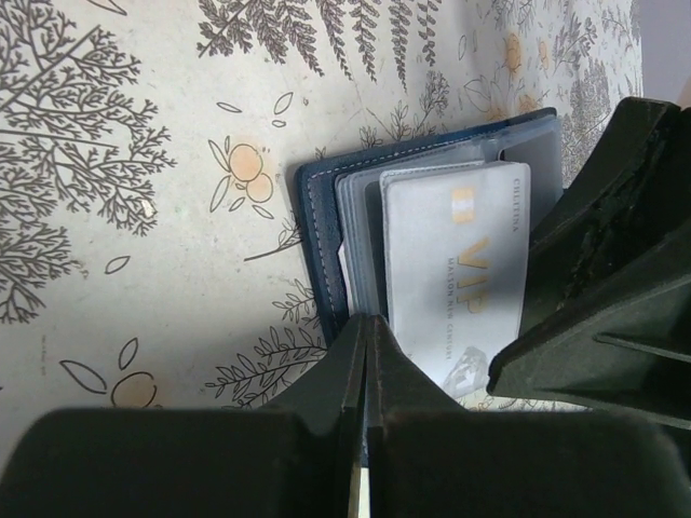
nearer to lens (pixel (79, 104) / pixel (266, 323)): pixel (79, 104)
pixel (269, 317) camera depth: 13.0 cm
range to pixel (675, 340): 14.5 cm
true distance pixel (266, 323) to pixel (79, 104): 6.7 cm
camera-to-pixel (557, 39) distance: 28.7 cm
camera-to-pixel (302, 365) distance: 13.9 cm
